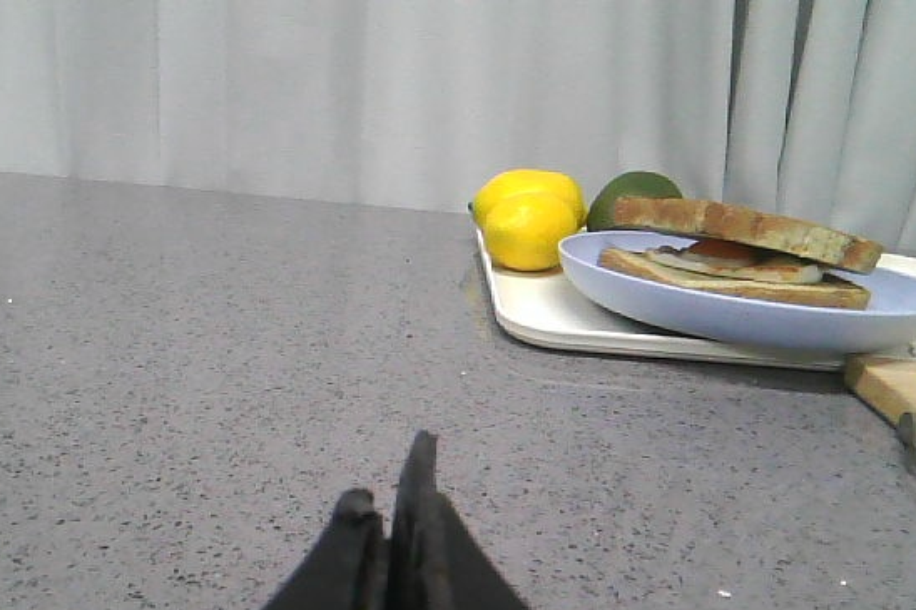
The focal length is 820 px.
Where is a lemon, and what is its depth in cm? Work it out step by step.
Pixel: (525, 226)
Endpoints: (483, 230), (575, 230)
Apparent span = 575 - 483 = 92 px
Physical span ~ 6.6 cm
Depth = focal length * physical span / apparent span = 820 * 6.6 / 92 = 58.8 cm
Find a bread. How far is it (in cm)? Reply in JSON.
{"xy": [681, 216], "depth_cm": 48.0}
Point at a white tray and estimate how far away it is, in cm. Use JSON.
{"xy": [540, 308], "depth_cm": 52.2}
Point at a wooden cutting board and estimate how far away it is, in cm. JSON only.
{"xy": [893, 385], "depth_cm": 40.1}
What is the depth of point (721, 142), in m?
0.75
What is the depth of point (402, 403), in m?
0.38
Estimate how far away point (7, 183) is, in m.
0.72
